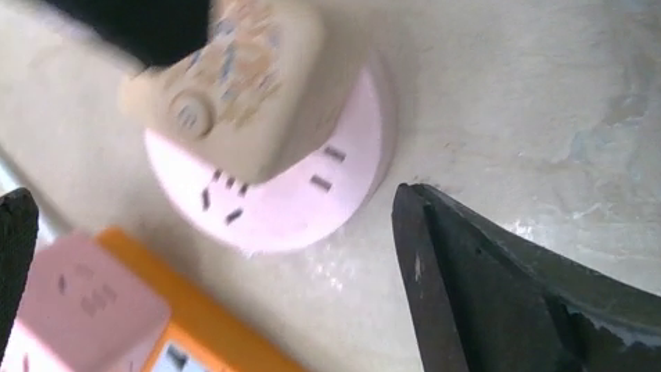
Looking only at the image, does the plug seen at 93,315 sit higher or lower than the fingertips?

In the image, the plug seen at 93,315 appears lower than the fingertips.

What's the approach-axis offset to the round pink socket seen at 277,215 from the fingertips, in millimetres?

Still 41 mm.

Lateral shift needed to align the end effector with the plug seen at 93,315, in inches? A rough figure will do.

Looks like 2 in left.

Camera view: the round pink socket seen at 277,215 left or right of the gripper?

Right.

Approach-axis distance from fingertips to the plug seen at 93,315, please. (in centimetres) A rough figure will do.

Close to 1 cm.

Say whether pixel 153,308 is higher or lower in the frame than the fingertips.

In the frame, pixel 153,308 appears lower than the fingertips.

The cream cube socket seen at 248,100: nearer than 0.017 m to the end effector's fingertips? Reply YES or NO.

NO

